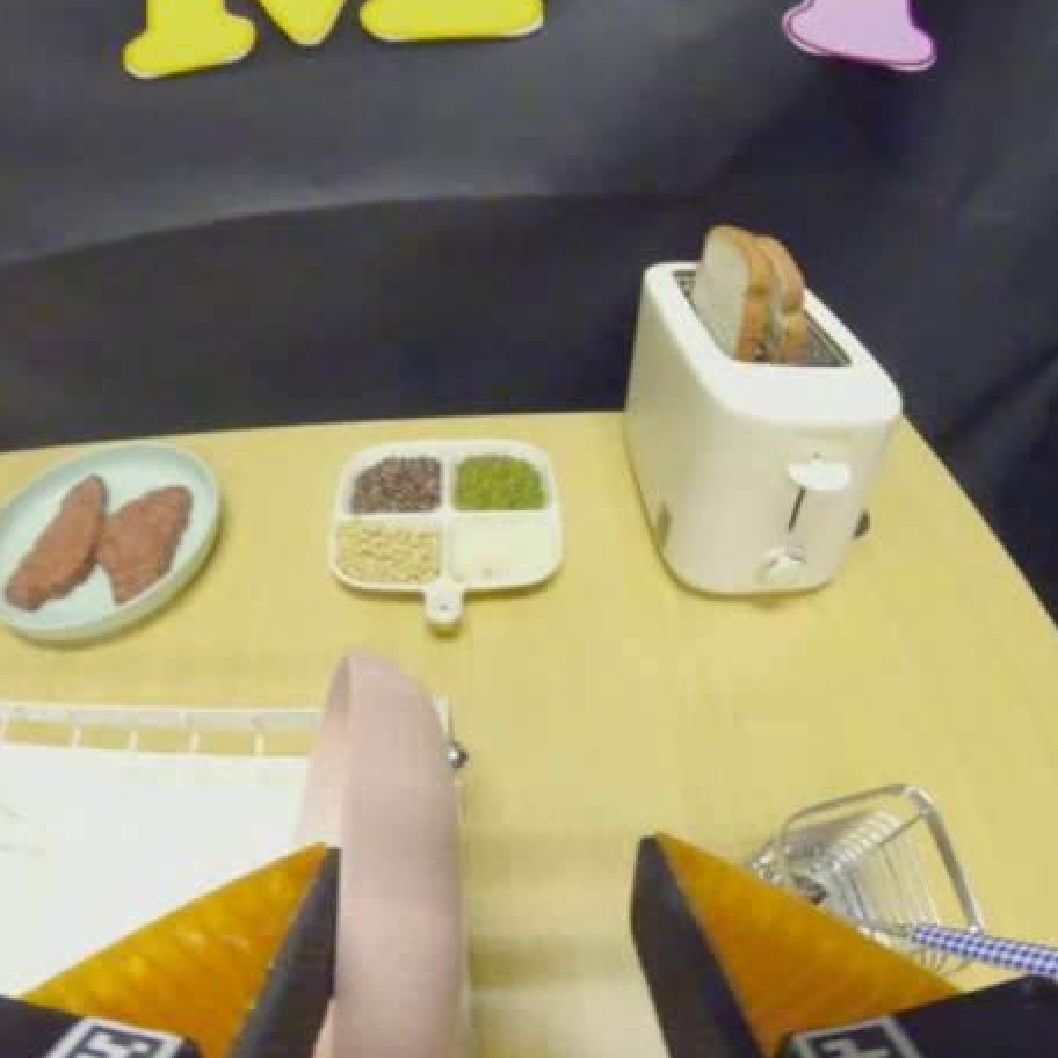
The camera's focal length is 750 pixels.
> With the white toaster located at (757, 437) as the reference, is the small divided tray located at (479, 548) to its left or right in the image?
left
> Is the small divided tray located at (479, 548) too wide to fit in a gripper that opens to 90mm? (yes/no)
yes
